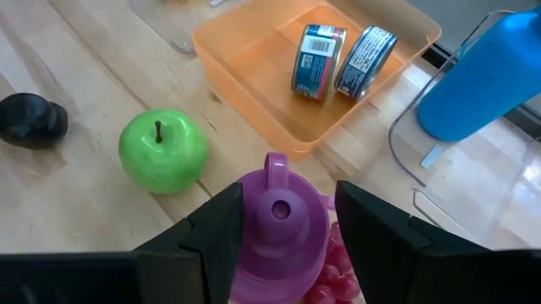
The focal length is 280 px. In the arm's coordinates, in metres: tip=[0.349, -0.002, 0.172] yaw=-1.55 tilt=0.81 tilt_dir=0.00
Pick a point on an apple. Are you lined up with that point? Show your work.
Apple: pixel (162, 143)
Spot straight below the gripper: (295, 196)
Offset right in the picture ≈ -0.102 m
Offset up in the picture ≈ 0.079 m
Picture right, in the arm's axes = (cos(yaw), sin(yaw)) = (cos(-1.55), sin(-1.55)) = (0.021, -1.000)
Picture up, in the arm's axes = (-sin(yaw), cos(yaw)) = (1.000, 0.021)
Move = offset right · picture right + offset up · picture up = -0.102 · (0.021, -1.000) + 0.079 · (1.000, 0.021) = (0.077, 0.104) m
New position = tip + move = (0.349, -0.002) + (0.077, 0.104) = (0.426, 0.102) m
Distance to move = √(0.077² + 0.104²) = 0.129 m
Lined up (within 0.02 m)? 0.129 ≥ 0.02, so no
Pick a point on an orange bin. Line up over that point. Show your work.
Orange bin: pixel (247, 40)
Spot straight below the gripper: (295, 196)
Offset right in the picture ≈ -0.037 m
Offset up in the picture ≈ 0.263 m
Picture right, in the arm's axes = (cos(yaw), sin(yaw)) = (cos(-1.55), sin(-1.55)) = (0.021, -1.000)
Picture up, in the arm's axes = (-sin(yaw), cos(yaw)) = (1.000, 0.021)
Move = offset right · picture right + offset up · picture up = -0.037 · (0.021, -1.000) + 0.263 · (1.000, 0.021) = (0.262, 0.043) m
New position = tip + move = (0.349, -0.002) + (0.262, 0.043) = (0.611, 0.041) m
Distance to move = √(0.262² + 0.043²) = 0.266 m
Lined up already (within 0.02 m)? 0.266 ≥ 0.02, so no
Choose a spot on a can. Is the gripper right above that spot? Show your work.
Can: pixel (324, 37)
Spot straight below the gripper: (295, 196)
Offset right in the picture ≈ 0.049 m
Offset up in the picture ≈ 0.200 m
Picture right, in the arm's axes = (cos(yaw), sin(yaw)) = (cos(-1.55), sin(-1.55)) = (0.021, -1.000)
Picture up, in the arm's axes = (-sin(yaw), cos(yaw)) = (1.000, 0.021)
Move = offset right · picture right + offset up · picture up = 0.049 · (0.021, -1.000) + 0.200 · (1.000, 0.021) = (0.201, -0.045) m
New position = tip + move = (0.349, -0.002) + (0.201, -0.045) = (0.550, -0.047) m
Distance to move = √(0.201² + (-0.045)²) = 0.206 m
Lined up (within 0.02 m)? 0.206 ≥ 0.02, so no
